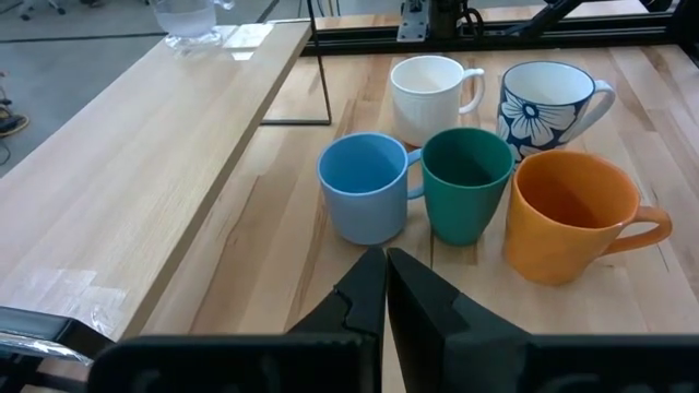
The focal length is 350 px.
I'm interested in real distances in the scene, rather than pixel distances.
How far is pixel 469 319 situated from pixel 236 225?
1.361 feet

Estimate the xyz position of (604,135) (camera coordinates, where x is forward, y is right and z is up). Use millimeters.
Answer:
(468, 337, 86)

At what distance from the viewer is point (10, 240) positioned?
257 mm

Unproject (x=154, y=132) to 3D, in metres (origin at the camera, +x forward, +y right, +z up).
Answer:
(0.332, -0.187, 0.064)

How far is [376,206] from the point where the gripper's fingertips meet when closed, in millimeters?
233

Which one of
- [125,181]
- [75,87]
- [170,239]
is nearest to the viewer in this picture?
[170,239]

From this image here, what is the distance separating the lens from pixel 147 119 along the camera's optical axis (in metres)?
0.349

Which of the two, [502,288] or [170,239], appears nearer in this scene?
[170,239]

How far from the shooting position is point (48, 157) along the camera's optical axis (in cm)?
32.4

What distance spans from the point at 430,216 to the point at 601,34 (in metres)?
0.535

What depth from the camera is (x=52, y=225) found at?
0.863 ft

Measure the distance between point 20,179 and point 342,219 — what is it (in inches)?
11.42

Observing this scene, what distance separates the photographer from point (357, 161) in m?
0.386

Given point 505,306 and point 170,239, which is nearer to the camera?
point 170,239

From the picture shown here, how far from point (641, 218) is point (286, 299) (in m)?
0.334

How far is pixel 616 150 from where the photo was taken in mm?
448

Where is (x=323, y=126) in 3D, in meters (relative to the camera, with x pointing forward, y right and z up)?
(0.564, -0.045, 0.118)

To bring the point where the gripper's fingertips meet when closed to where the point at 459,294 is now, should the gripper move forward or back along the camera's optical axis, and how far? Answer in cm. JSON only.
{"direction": "back", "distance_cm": 3.6}

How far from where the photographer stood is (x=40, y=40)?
11.974 ft

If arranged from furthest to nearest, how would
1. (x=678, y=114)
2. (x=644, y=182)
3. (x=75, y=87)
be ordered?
(x=75, y=87) → (x=678, y=114) → (x=644, y=182)

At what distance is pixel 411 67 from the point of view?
0.492 metres

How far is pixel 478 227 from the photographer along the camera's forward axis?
35.0 cm

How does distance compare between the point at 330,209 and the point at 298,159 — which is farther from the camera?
the point at 298,159

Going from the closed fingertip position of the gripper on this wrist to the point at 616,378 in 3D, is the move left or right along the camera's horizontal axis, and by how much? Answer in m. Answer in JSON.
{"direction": "right", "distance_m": 0.017}

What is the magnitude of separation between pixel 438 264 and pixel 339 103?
0.349 m

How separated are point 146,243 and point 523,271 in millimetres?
329

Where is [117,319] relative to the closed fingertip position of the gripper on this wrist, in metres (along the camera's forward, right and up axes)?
(0.094, -0.147, -0.051)
